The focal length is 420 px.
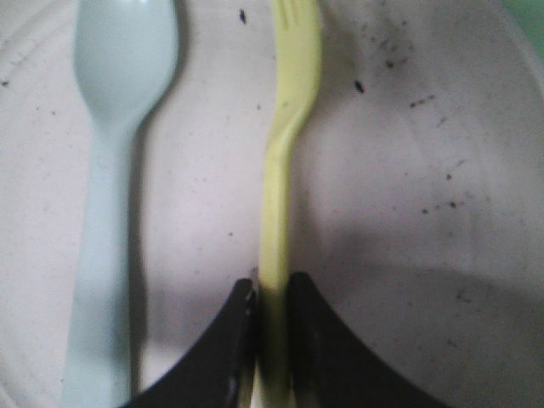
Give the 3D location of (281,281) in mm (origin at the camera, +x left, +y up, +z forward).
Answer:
(-3, -23, 109)

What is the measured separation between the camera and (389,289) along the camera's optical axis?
0.389 ft

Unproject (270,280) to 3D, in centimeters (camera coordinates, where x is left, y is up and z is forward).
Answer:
(0.0, -2.2, 10.9)

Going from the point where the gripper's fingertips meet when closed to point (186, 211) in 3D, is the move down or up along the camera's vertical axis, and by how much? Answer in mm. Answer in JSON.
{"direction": "up", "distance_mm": 27}

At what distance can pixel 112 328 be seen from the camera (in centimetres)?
11.9

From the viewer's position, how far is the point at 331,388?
64 mm

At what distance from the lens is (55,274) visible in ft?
0.42

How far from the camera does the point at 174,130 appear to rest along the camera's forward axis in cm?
12.4

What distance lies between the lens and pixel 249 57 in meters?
0.12

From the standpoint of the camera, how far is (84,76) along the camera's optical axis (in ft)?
0.40

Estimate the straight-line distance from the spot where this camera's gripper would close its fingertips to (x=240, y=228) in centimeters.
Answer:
2.6

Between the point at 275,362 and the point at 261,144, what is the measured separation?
0.06 meters

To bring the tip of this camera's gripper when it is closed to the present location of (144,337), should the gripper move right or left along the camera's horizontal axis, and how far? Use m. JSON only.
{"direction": "left", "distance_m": 0.040}

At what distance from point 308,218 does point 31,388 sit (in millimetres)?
99

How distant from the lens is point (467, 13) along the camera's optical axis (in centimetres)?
10.7

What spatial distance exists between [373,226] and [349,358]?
0.05 metres

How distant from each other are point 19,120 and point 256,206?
3.08 inches

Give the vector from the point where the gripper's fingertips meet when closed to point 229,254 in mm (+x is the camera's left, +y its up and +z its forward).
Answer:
(15, 14, 7)

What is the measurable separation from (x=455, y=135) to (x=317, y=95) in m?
0.04

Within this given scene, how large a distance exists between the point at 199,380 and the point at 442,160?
3.31 inches

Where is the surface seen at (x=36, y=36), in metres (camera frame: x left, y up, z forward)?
(0.069, 0.047, 0.126)

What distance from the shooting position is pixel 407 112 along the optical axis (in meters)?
0.12
